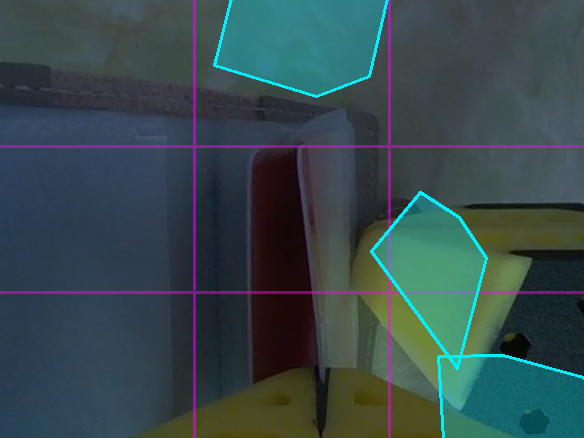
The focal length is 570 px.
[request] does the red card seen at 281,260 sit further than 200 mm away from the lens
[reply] no
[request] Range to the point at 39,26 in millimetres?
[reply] 97 mm
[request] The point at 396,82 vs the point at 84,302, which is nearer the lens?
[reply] the point at 84,302
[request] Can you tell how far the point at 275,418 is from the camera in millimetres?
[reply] 74 mm
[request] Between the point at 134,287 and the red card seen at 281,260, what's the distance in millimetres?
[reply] 29 mm
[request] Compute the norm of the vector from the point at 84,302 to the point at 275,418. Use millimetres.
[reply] 46 mm
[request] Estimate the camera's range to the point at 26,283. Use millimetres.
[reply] 95 mm
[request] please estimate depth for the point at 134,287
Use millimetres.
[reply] 108 mm
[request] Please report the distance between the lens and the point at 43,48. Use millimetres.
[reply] 98 mm
